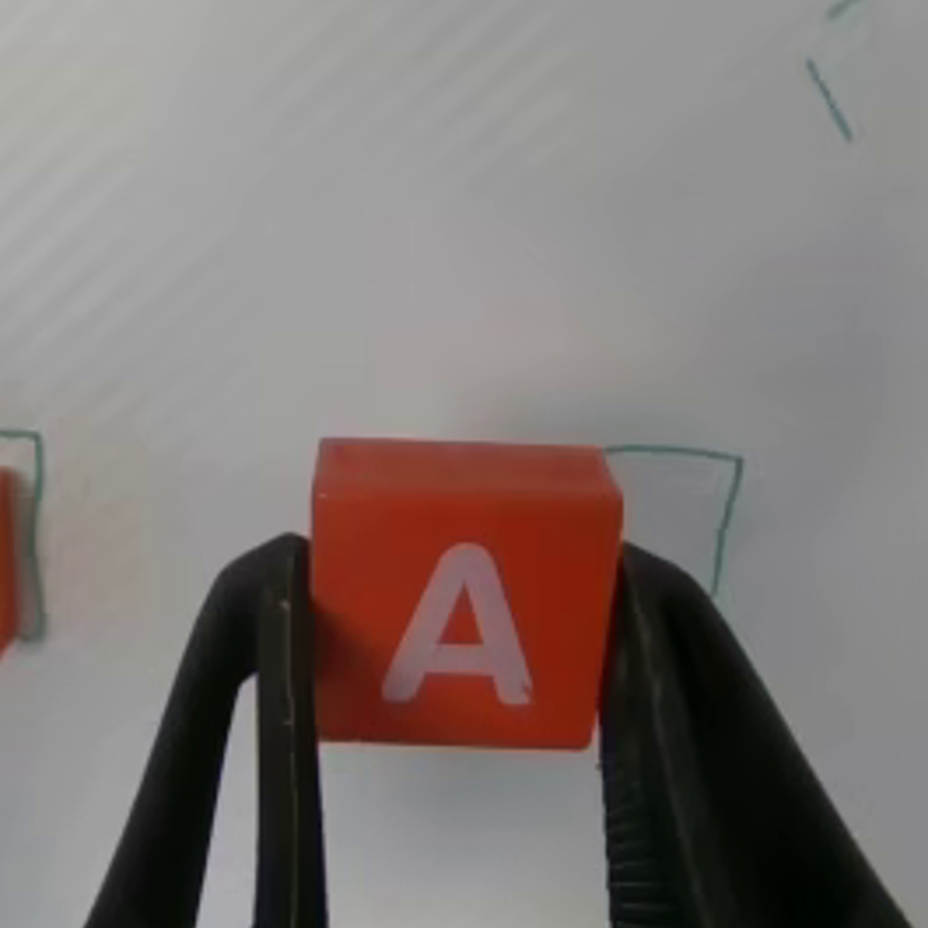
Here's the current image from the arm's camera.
To pick up the block at 460,527, how wide is it across? No need to be exact. Roughly 3 cm
Let me know the depth of the block at 460,527. No need to be exact. Roughly 11 cm
